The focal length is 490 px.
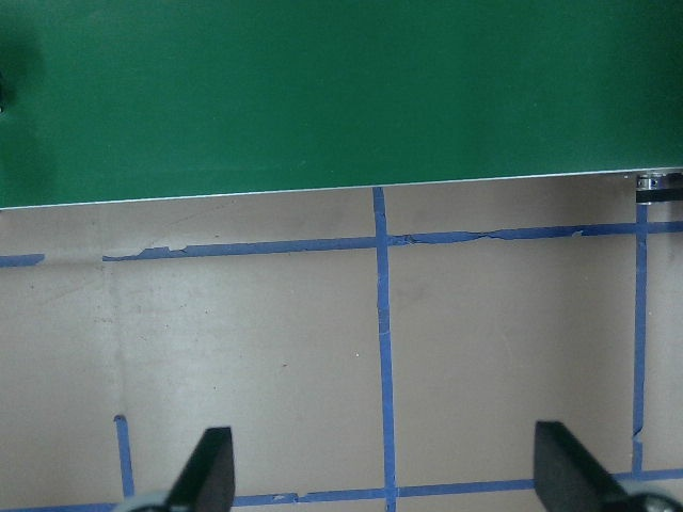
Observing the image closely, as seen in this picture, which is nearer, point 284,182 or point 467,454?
point 284,182

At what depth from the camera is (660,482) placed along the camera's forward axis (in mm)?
472

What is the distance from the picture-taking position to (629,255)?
1.472 ft

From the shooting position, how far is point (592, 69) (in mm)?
362

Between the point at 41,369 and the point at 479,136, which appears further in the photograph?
the point at 41,369

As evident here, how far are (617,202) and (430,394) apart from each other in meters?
0.243

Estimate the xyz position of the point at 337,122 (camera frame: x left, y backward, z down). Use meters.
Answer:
(0.007, -0.362, -0.096)

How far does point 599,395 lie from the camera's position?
0.461 metres

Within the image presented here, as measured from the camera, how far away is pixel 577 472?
0.118 m

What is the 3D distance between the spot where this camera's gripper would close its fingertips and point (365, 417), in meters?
0.313

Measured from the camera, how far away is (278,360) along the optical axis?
17.77 inches

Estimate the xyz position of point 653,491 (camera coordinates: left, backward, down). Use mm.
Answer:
(-295, -472, 230)

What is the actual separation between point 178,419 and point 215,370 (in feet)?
0.190

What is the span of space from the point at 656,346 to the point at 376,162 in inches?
12.66

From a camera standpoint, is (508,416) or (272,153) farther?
(508,416)

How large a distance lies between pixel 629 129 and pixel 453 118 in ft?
0.435

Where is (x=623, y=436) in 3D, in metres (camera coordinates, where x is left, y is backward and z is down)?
(-0.262, -0.466, 0.175)

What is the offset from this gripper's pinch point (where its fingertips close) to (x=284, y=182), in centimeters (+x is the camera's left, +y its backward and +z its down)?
(5.8, -20.6, -11.2)

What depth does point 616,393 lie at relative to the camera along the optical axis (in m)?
0.461

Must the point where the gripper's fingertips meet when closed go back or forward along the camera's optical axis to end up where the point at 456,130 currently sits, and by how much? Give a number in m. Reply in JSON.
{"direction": "forward", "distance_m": 0.204}

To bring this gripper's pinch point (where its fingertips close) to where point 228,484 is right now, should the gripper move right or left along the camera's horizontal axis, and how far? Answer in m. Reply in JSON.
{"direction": "left", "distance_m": 0.044}

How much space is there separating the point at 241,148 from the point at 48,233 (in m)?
0.209

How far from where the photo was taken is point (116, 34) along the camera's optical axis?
1.164ft

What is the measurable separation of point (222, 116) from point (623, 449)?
46.8cm

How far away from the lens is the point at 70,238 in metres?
0.436
